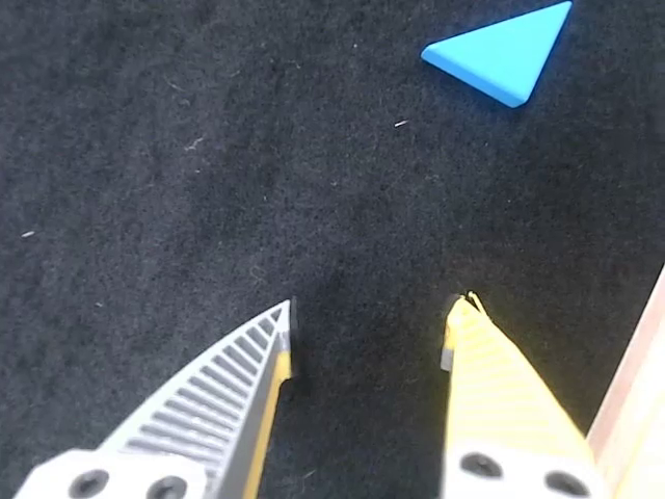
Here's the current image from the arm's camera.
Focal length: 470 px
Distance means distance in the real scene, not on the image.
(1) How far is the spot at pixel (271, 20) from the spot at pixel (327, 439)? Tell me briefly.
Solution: Close to 12.2cm.
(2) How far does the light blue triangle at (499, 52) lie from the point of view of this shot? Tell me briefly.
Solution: Around 13.8cm.
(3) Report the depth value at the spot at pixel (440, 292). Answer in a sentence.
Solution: It's roughly 14.2cm from the lens.
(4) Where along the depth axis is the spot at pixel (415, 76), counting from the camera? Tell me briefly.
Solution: About 14.1cm from the camera.
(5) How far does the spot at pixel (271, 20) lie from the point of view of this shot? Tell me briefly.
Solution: Roughly 13.6cm from the viewpoint.
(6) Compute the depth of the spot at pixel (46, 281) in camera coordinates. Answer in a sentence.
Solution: The camera is 13.1cm from the spot at pixel (46, 281).
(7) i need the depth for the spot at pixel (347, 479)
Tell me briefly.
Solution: Roughly 14.0cm from the viewpoint.
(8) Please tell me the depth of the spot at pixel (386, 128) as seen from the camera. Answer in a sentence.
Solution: It's roughly 14.0cm from the lens.
